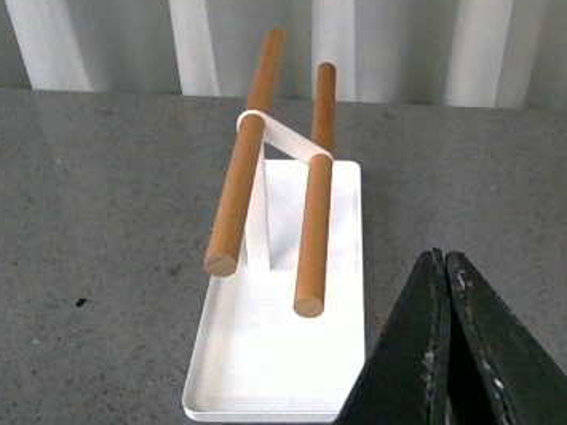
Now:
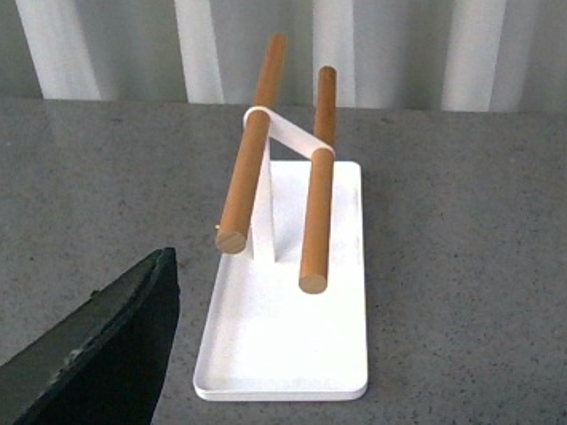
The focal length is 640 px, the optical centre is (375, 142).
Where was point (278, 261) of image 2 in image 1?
[273, 268]
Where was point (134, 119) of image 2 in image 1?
[126, 112]
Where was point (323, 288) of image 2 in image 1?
[319, 312]
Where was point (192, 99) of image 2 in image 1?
[186, 92]
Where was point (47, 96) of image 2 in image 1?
[35, 87]
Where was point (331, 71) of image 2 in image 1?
[330, 68]
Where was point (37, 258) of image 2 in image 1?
[21, 262]
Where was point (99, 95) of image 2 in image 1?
[90, 85]
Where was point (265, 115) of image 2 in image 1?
[260, 120]
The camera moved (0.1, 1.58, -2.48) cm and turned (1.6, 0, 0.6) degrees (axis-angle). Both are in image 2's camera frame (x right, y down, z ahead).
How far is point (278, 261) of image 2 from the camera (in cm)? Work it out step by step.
Same point in image 1: (273, 268)
Lens distortion: small
With the camera's turn undone = (273, 268) rotated by (-1.6, 0, -0.6) degrees = (274, 288)
Disparity in y = 288 - 261 = 27 px
Pixels from centre = 288 - 142 = 146 px
Depth = (focal length × move down - pixels from centre × move ahead) / disparity = (640 × 1.58 - 146 × (-2.48)) / 27 = (1011.2 - (-362.08)) / 27 = 1373.28 / 27 = 50.9 cm
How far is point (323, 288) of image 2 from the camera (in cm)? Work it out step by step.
Same point in image 1: (319, 312)
Lens distortion: small
With the camera's turn undone = (319, 312) rotated by (-1.6, 0, -0.6) degrees = (320, 332)
Disparity in y = 332 - 288 = 44 px
Pixels from centre = 332 - 142 = 190 px
Depth = (focal length × move down - pixels from centre × move ahead) / disparity = (640 × 1.58 - 190 × (-2.48)) / 44 = (1011.2 - (-471.2)) / 44 = 1482.4 / 44 = 33.7 cm
